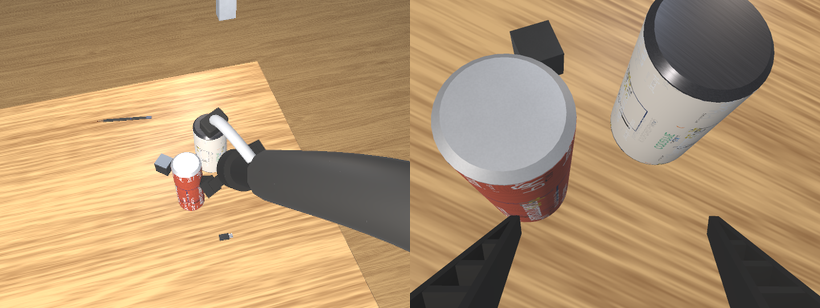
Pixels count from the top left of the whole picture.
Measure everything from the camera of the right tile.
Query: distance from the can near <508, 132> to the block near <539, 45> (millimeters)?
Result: Roughly 147 mm.
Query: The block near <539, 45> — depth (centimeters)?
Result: Roughly 26.1 cm.
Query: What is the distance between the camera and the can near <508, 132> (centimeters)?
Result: Roughly 13.2 cm.
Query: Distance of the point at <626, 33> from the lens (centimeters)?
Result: Roughly 30.9 cm.
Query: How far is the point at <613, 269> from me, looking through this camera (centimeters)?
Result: Roughly 25.4 cm.
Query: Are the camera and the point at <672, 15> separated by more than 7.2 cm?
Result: Yes.
